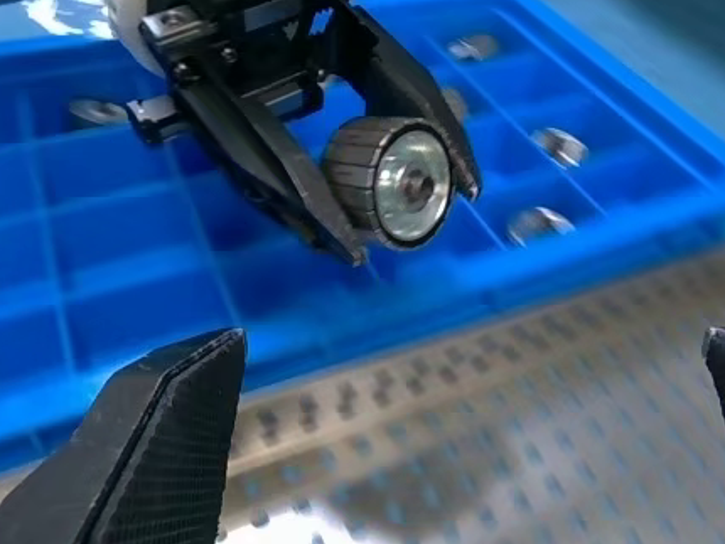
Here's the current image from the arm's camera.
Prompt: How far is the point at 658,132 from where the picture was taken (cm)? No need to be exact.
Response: 32 cm

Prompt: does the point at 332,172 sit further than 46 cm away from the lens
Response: no

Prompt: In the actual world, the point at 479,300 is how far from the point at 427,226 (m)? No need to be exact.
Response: 0.05 m

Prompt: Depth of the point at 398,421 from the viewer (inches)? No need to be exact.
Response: 10 in

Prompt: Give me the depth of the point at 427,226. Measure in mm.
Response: 203 mm

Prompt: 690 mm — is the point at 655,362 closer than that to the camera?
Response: yes

